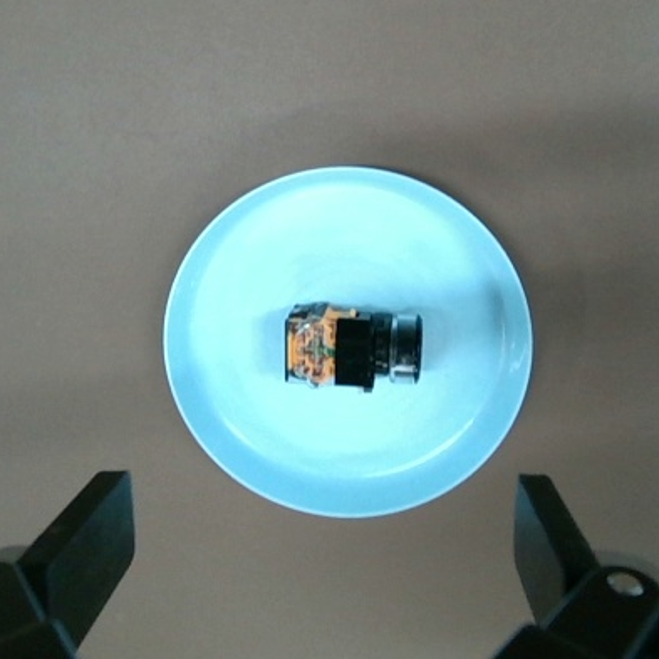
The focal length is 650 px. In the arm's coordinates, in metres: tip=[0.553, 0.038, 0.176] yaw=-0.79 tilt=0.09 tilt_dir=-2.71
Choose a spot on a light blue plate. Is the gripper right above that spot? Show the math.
Light blue plate: pixel (361, 238)
Spot straight below the gripper: (352, 340)
Error right in the picture ≈ 0.004 m
Error up in the picture ≈ 0.045 m
Picture right, in the arm's axes = (cos(yaw), sin(yaw)) = (cos(-0.79), sin(-0.79)) = (0.704, -0.710)
Picture up, in the arm's axes = (-sin(yaw), cos(yaw)) = (0.710, 0.704)
Move = error right × picture right + error up × picture up = 0.004 × (0.704, -0.710) + 0.045 × (0.710, 0.704) = (0.035, 0.029) m
Goal = tip + move = (0.553, 0.038) + (0.035, 0.029) = (0.588, 0.067) m
Length of the move = √(0.035² + 0.029²) = 0.045 m
Lined up (within 0.02 m)? 0.045 ≥ 0.02, so no
